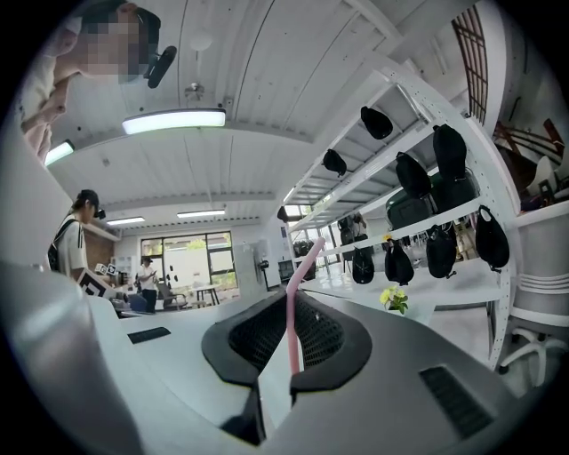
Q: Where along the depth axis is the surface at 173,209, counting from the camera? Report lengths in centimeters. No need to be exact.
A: That's 304 cm.
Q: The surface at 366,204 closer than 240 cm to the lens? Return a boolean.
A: True
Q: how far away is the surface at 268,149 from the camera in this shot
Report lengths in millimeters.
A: It's 2136 mm away.
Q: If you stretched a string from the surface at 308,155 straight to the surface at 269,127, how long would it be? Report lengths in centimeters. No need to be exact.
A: Around 84 cm.
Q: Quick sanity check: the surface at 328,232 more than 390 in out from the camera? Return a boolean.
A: False
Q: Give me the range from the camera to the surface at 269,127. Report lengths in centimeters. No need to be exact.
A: Somewhere near 170 cm.
